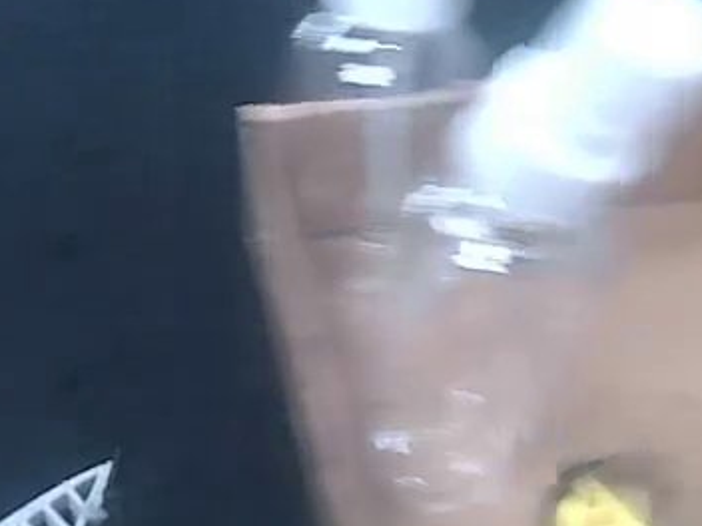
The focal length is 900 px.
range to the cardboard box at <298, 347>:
9 inches
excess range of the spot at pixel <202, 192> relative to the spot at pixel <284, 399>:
2 inches
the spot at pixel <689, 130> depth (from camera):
11 inches
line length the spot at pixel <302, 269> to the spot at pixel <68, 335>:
3 inches
